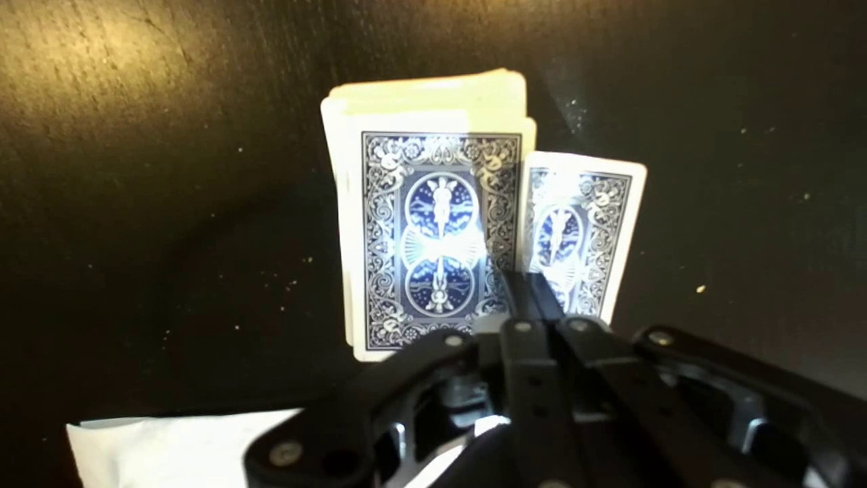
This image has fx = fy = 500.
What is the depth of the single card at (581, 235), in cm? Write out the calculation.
Physical span ≈ 4.1 cm
Opposite edges: (522, 224), (629, 244)
Apparent span = √((629 − 522)² + (244 − 224)²) = 109 px
Depth = focal length × physical span ÷ apparent span = 500 × 4.1 ÷ 109 = 18.8 cm
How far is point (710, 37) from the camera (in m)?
0.174
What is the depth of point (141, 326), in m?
0.186
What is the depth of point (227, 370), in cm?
19.4
